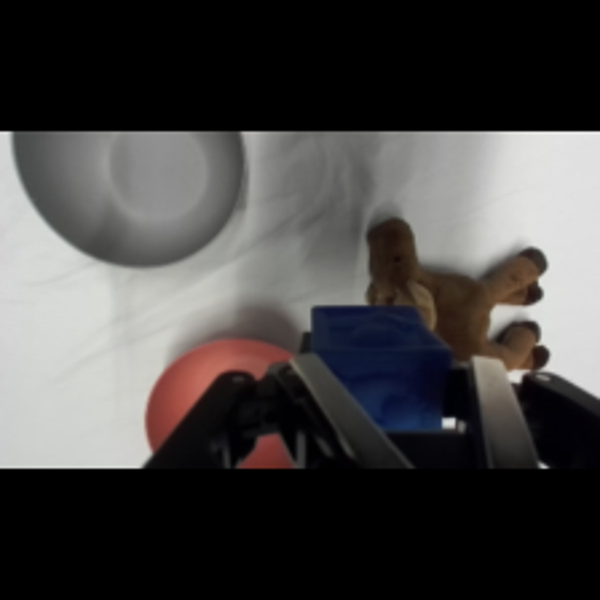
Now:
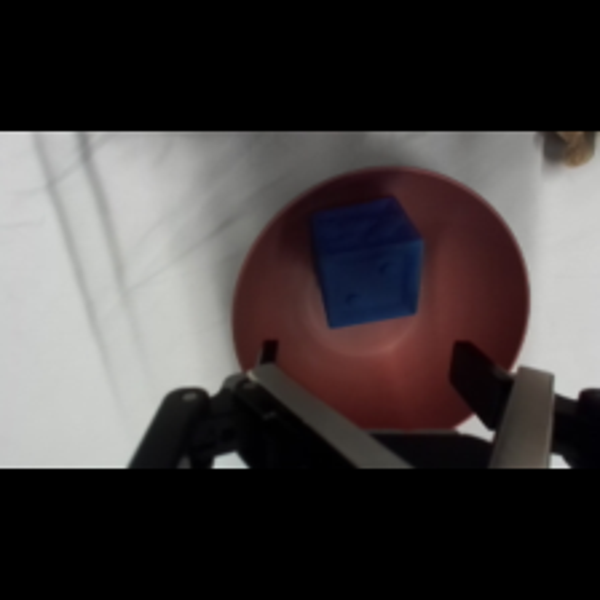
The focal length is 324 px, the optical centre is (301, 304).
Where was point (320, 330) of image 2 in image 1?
hidden
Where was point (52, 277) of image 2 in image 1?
[31, 339]
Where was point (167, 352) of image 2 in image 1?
[103, 403]
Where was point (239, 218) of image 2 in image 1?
[173, 327]
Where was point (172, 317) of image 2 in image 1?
[112, 381]
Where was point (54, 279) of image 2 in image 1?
[33, 341]
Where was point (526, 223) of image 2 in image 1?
hidden
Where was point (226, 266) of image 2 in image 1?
[158, 355]
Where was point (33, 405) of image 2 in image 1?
out of view
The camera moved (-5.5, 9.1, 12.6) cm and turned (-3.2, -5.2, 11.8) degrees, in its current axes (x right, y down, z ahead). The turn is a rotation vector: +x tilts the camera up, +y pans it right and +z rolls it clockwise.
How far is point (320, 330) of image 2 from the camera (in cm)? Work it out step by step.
Match in image 1: hidden, so can't triangulate
Depth by eye ≈ 24.8 cm
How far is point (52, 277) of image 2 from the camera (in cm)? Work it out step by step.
Match in image 1: (31, 339)
Lens distortion: small
Without the rotation = (31, 339) rotated by (3.2, 5.2, -11.8) degrees = (89, 367)
Shift in y = 367 - 277 = 90 px
Pixels from centre = 367 - 304 = 63 px
Depth = (focal length * move down - pixels from centre * move ahead) / shift = (324 * 9.1 - 63 * 12.6) / 90 = (2948.4 - 793.8) / 90 = 2154.6 / 90 = 23.9 cm
